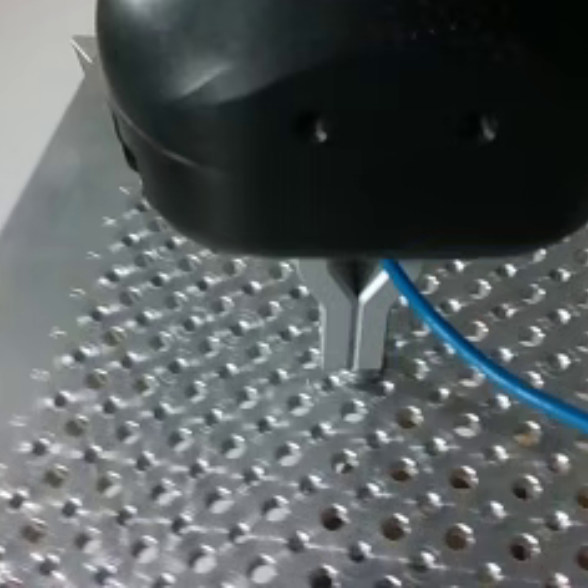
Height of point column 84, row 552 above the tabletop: 0.0 centimeters
